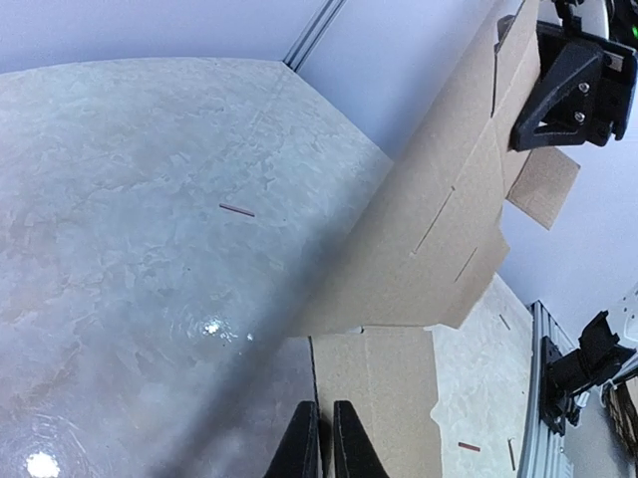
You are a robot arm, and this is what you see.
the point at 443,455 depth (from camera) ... 0.267m
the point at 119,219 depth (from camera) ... 0.242m
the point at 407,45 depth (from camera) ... 0.599m
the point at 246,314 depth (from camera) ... 0.258m
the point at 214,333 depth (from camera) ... 0.233m
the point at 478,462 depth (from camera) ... 0.282m
